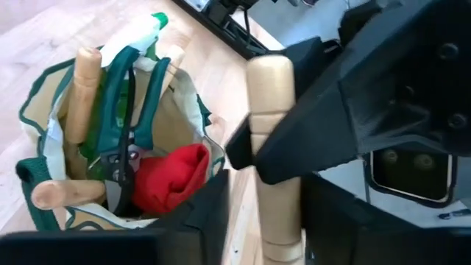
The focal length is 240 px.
Question: remaining gripper advance to the green spray bottle at column 150, row 26?
Answer: 15.1 cm

Question: Which one, up or down in the camera frame, makes the tool point straight at the red glove at column 173, row 177?
Answer: down

Question: Left or right of the claw is the red glove at column 173, row 177?
Answer: left

Question: Which horizontal and vertical shift centers the end effector on the green spray bottle at column 150, row 26?
Answer: 9.4 cm to the left, 7.5 cm up

Question: What's the depth of the red glove at column 173, row 177 in this frame?
Answer: 21.3 cm

